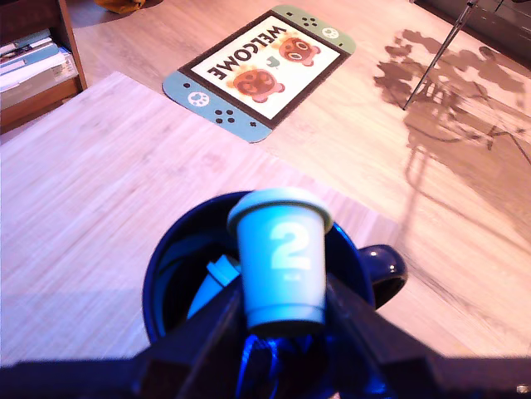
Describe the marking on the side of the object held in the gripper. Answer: A pale number 2
What gripper opening do I need for the pale capsule seen at (282, 253)? Tell me briefly. Answer: About 27 mm.
How far is the blue capsule seen at (214, 283) to the pale capsule seen at (282, 253)? Tell me briefly. Answer: Straight line: 66 mm.
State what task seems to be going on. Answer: The gripper seems to be moving a small pale blue container into or out of a dark mug.
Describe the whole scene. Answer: A gripper holds a small pale blue capsule-like container over a dark mug on a light wooden table, with another pale blue item inside the mug. Beyond the table, a mat shaped like a handheld game console lies on a wood floor. A shelf with books or papers is at the left, and shadows of a plant fall on the floor at the right.
